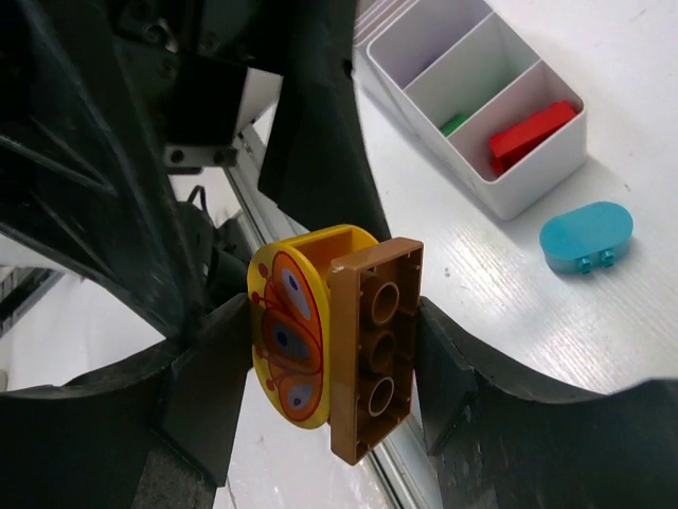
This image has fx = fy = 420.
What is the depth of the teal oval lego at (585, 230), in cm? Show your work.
Actual span ≈ 4.5 cm
Opposite edges: (578, 209), (598, 266)
Apparent span = sqrt((598 - 578)^2 + (266 - 209)^2) = 60 px
Depth = focal length * actual span / apparent span = 420 * 4.5 / 60 = 31.5 cm
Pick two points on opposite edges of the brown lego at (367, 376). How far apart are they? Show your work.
Actual span ≈ 6.4 cm
Opposite edges: (361, 457), (377, 245)
Apparent span = sqrt((377 - 361)^2 + (457 - 245)^2) = 213 px
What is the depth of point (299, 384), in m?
0.130
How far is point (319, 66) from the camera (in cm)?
15.4
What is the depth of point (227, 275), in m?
0.443
